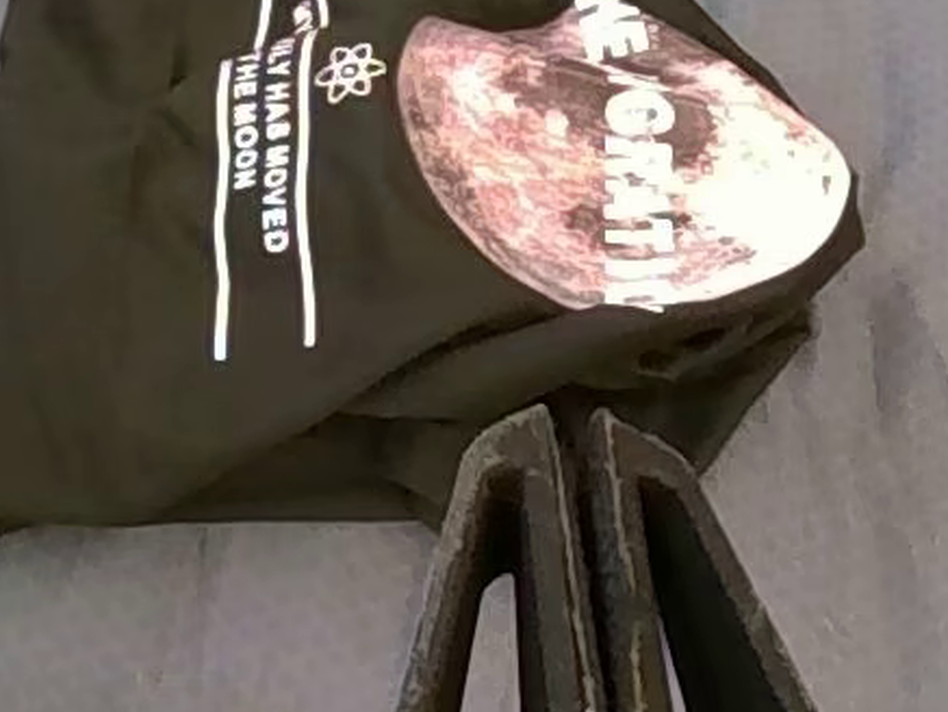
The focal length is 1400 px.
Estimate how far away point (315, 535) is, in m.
0.406
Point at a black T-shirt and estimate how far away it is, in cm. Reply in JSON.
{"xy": [387, 196], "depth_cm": 38.1}
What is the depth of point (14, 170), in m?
0.422
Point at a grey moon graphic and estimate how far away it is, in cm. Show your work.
Location: (513, 98)
Endpoints: (415, 157), (840, 157)
Span in the image = 840 - 415 = 425 px
Real span ≈ 12.4 cm
Distance = focal length * real span / span in the image = 1400 * 12.4 / 425 = 40.8 cm
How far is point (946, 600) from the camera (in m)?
0.400
